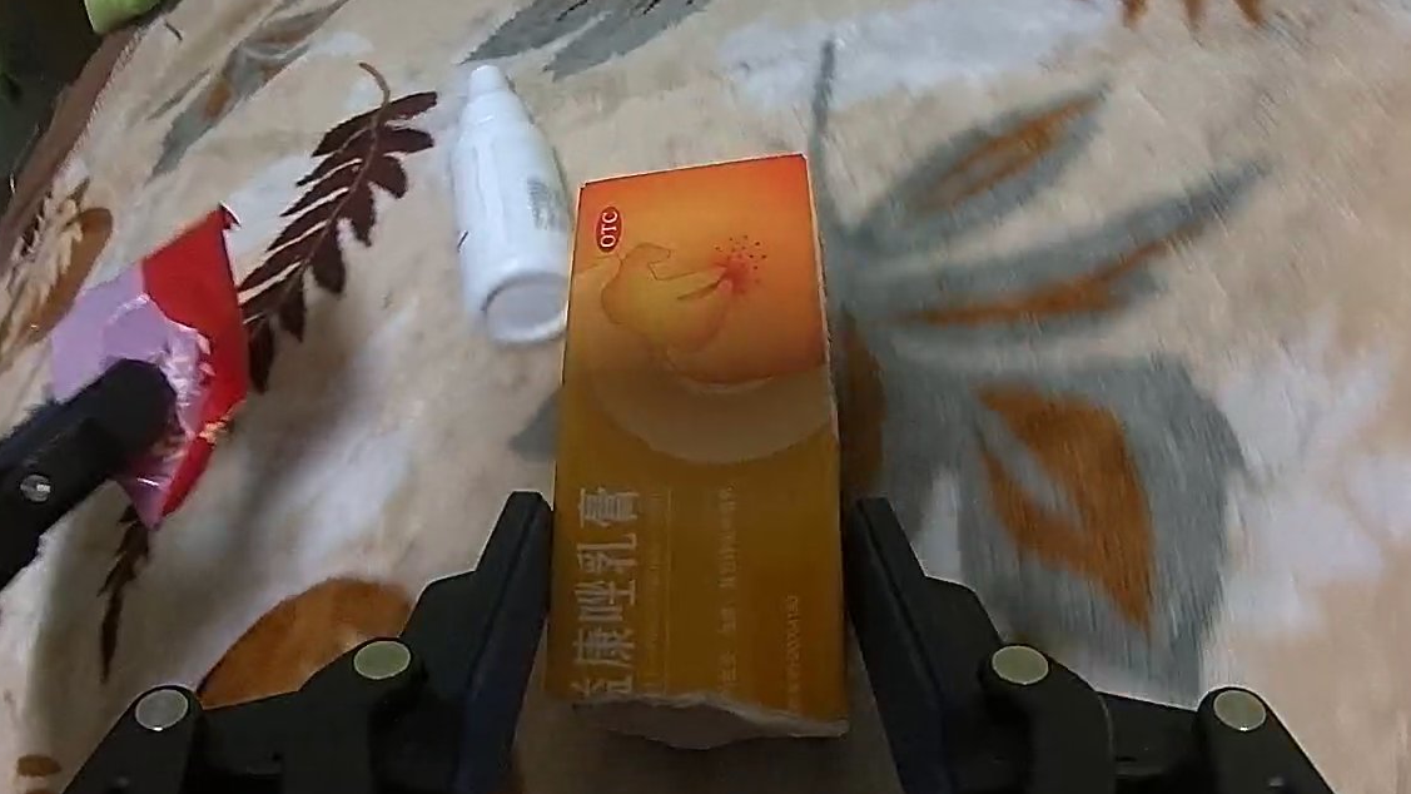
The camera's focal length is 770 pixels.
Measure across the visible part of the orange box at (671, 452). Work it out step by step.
Real size ≈ 4.4 cm
Opposite edges: (558, 456), (836, 448)
Apparent size = √((836 − 558)² + (456 − 448)²) = 278 px
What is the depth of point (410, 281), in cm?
21.5
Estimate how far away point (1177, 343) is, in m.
0.12
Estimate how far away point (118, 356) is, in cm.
13.0
